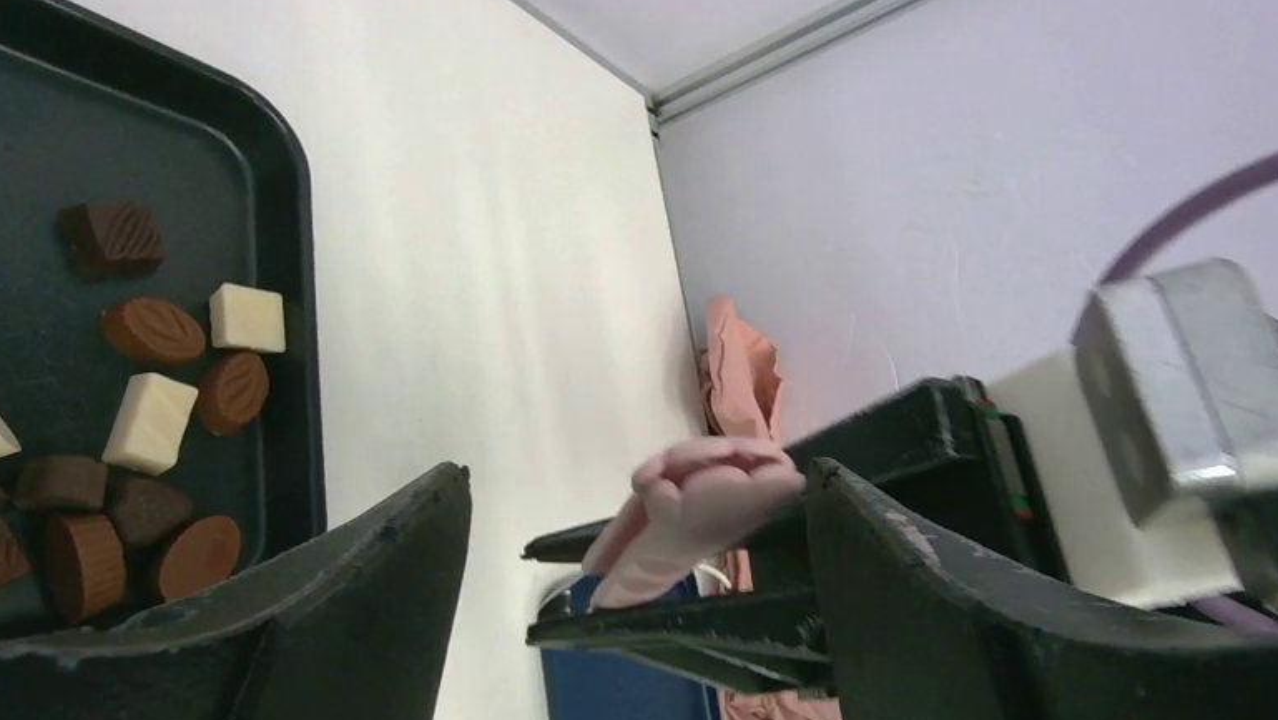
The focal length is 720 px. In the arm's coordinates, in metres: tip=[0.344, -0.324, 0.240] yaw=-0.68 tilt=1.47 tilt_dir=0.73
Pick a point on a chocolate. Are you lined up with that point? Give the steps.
Chocolate: pixel (108, 226)
Going straight down, the gripper lands at: (637, 475)
Error right in the image ≈ -0.055 m
Error up in the image ≈ 0.129 m
Image right, in the arm's axes = (cos(yaw), sin(yaw)) = (cos(-0.68), sin(-0.68)) = (0.778, -0.629)
Image up, in the arm's axes = (-sin(yaw), cos(yaw)) = (0.629, 0.778)
Move = error right × image right + error up × image up = -0.055 × (0.778, -0.629) + 0.129 × (0.629, 0.778) = (0.038, 0.135) m
Goal = tip + move = (0.344, -0.324) + (0.038, 0.135) = (0.382, -0.189) m
Distance to move = √(0.038² + 0.135²) = 0.140 m
Lined up (within 0.02 m)? 0.140 ≥ 0.02, so no
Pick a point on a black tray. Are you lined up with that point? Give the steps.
Black tray: pixel (78, 117)
Going straight down, the gripper lands at: (637, 475)
Error right in the image ≈ -0.076 m
Error up in the image ≈ 0.178 m
Image right, in the arm's axes = (cos(yaw), sin(yaw)) = (cos(-0.68), sin(-0.68)) = (0.778, -0.629)
Image up, in the arm's axes = (-sin(yaw), cos(yaw)) = (0.629, 0.778)
Move = error right × image right + error up × image up = -0.076 × (0.778, -0.629) + 0.178 × (0.629, 0.778) = (0.053, 0.186) m
Goal = tip + move = (0.344, -0.324) + (0.053, 0.186) = (0.397, -0.138) m
Distance to move = √(0.053² + 0.186²) = 0.193 m
Lined up (within 0.02 m)? 0.193 ≥ 0.02, so no
